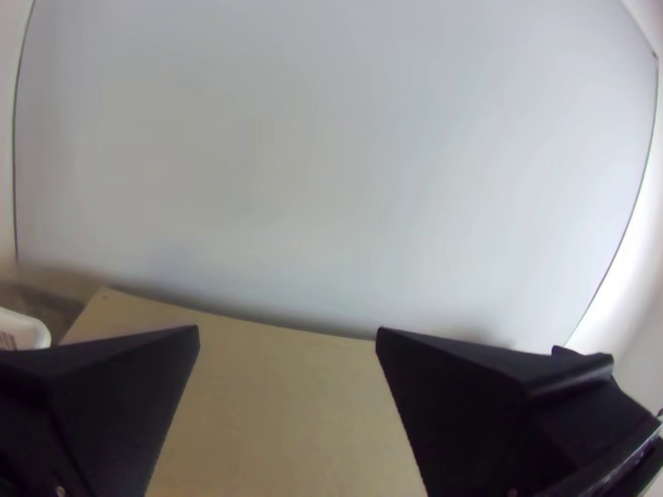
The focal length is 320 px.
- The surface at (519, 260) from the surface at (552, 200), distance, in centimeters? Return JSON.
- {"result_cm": 19.1}
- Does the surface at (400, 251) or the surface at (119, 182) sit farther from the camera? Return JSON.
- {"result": "surface at (400, 251)"}
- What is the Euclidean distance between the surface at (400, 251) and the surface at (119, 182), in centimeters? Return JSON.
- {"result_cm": 61.1}
